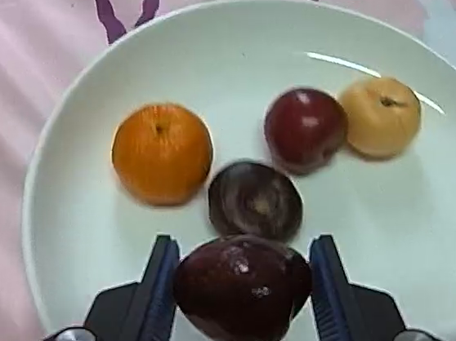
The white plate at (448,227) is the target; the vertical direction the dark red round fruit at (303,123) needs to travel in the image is down.
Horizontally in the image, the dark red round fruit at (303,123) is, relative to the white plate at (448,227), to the left.
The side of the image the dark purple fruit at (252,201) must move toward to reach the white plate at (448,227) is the right.
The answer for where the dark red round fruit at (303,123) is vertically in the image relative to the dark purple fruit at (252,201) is up.
